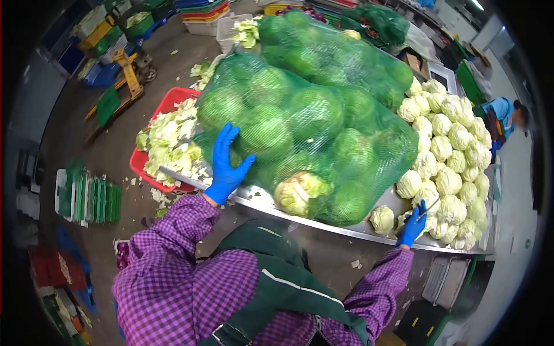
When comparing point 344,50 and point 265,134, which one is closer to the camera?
point 265,134

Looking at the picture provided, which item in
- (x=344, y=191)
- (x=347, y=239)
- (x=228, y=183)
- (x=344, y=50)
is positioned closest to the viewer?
(x=228, y=183)

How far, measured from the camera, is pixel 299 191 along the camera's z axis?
375mm

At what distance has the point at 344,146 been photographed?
41.2 centimetres

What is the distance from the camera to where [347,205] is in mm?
415

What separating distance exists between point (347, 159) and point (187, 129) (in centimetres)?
61.5

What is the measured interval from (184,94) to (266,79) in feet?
2.84

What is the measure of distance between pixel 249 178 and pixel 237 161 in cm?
9.3

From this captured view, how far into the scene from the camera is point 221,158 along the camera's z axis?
382 mm

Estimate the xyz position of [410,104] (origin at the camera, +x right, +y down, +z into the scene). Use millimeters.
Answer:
(639, -312, 604)

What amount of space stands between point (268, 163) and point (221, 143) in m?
0.18

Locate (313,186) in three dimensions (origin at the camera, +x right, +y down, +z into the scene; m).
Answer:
(0.083, 0.033, 0.367)

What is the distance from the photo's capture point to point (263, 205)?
1.968ft

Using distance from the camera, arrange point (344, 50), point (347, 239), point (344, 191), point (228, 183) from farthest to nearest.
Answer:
1. point (347, 239)
2. point (344, 50)
3. point (344, 191)
4. point (228, 183)

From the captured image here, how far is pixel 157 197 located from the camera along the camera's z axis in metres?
1.32

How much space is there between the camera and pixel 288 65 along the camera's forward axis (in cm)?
60.5

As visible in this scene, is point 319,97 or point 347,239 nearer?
point 319,97

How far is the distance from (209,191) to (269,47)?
0.62 meters

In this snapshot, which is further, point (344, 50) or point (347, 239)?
point (347, 239)

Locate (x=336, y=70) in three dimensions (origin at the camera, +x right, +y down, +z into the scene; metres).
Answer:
(0.235, -0.383, 0.570)

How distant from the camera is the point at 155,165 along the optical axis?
71.3cm

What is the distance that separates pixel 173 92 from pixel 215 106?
768 mm

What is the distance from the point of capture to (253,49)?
30.46 inches
